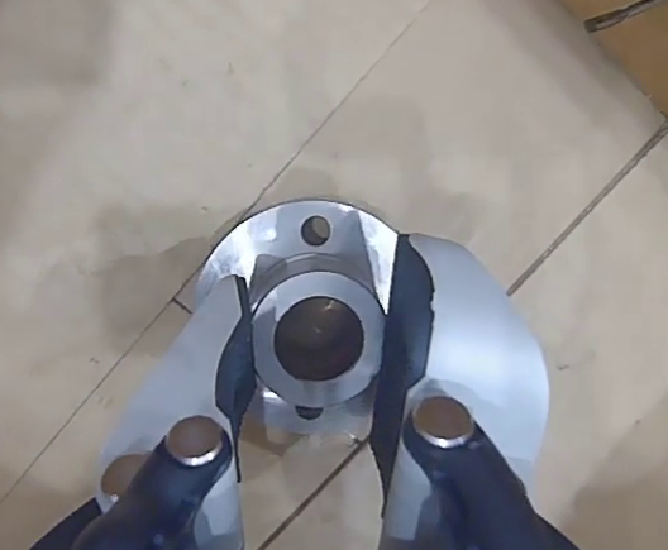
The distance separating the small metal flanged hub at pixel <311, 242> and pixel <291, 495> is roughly 6.6 cm.
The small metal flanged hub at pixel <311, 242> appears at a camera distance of 14.1 cm.
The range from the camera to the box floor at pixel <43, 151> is 13.1 cm.
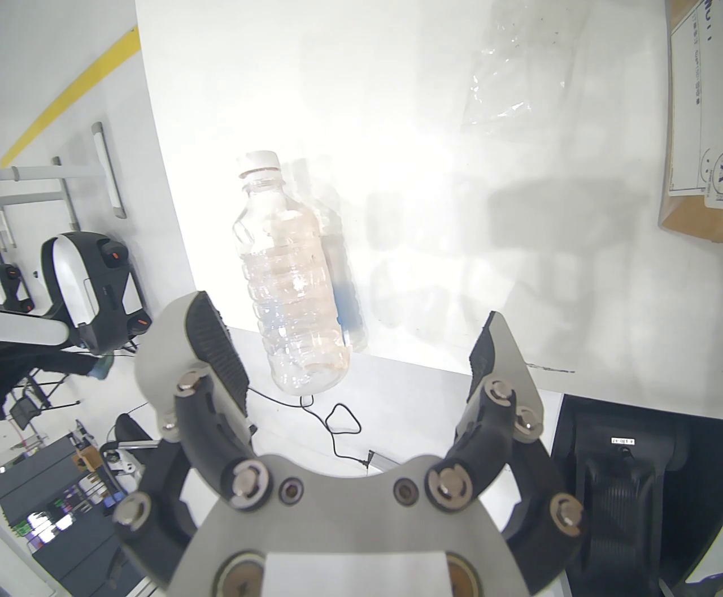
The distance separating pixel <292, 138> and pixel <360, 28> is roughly 8.4 cm.
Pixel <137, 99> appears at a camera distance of 110.3 cm.
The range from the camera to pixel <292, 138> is 21.0 cm.
